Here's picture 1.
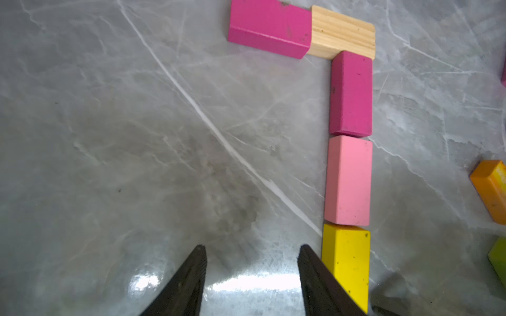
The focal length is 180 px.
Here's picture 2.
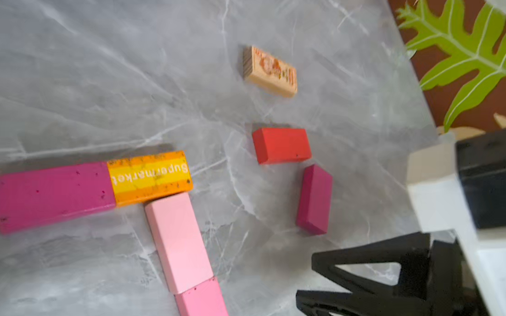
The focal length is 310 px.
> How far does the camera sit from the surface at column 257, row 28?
About 35 cm
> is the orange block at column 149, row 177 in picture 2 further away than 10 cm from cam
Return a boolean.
True
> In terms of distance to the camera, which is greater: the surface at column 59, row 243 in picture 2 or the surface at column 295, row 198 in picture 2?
The surface at column 295, row 198 in picture 2
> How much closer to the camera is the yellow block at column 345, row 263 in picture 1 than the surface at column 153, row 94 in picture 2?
12 cm
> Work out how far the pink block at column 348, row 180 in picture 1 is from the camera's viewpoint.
About 13 cm
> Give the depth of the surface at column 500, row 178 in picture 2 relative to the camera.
About 12 cm
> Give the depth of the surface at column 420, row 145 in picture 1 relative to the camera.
About 17 cm
